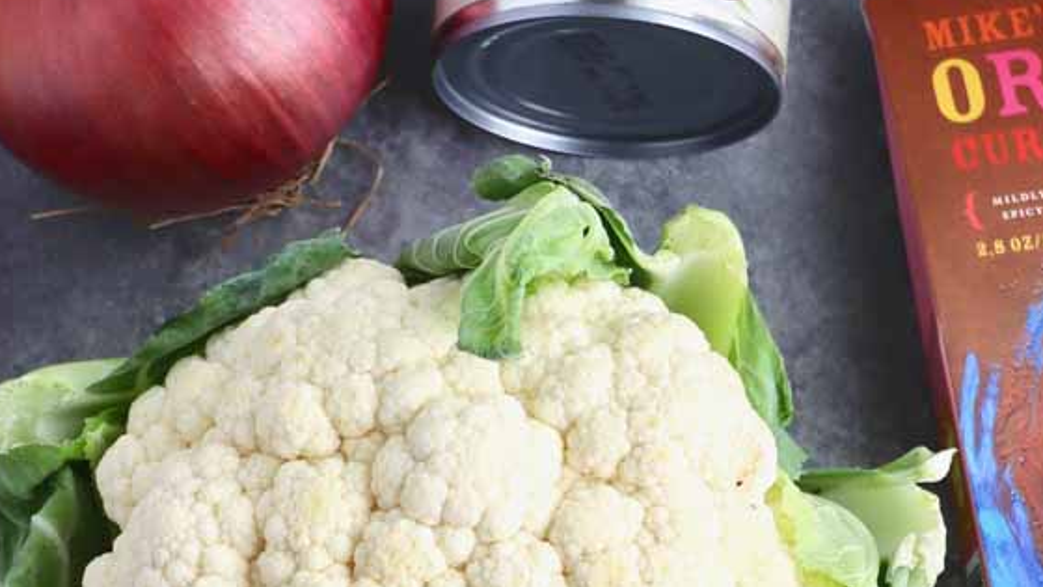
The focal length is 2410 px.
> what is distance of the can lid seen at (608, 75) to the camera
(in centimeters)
49.7 cm
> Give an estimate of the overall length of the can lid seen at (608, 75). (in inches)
2.8 in
